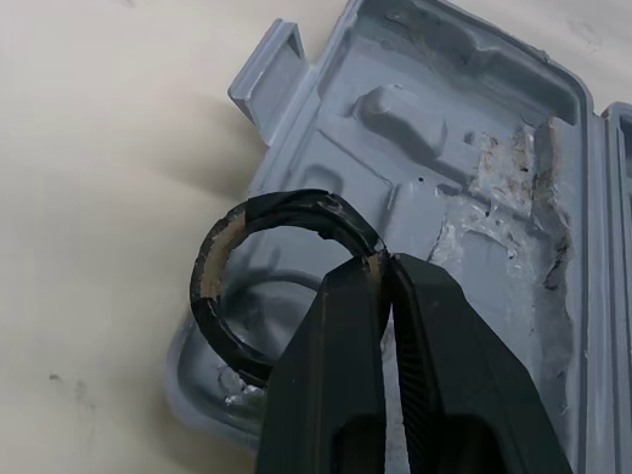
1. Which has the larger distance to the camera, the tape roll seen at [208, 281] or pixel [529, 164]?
pixel [529, 164]
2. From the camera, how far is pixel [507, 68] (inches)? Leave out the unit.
8.4
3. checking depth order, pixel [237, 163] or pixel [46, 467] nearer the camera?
pixel [46, 467]
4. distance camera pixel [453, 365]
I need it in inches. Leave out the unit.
2.6
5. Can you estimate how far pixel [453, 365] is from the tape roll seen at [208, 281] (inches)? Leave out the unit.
2.2
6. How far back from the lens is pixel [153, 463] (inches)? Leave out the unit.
4.8
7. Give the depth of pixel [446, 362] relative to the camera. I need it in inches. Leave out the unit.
2.6
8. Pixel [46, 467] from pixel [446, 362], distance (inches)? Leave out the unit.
4.1
